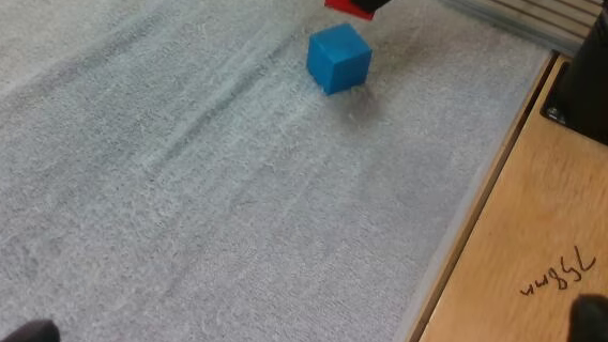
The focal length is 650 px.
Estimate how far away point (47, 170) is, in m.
0.51
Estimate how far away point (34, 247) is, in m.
0.47
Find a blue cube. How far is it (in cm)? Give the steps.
Position in the image: (340, 55)
Endpoints: (329, 29), (349, 87)
Span in the image = √((349 - 329)² + (87 - 29)²) = 61 px
True span ≈ 5.4 cm
Depth = focal length × true span / span in the image = 650 × 5.4 / 61 = 57.5 cm
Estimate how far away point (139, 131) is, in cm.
54.3
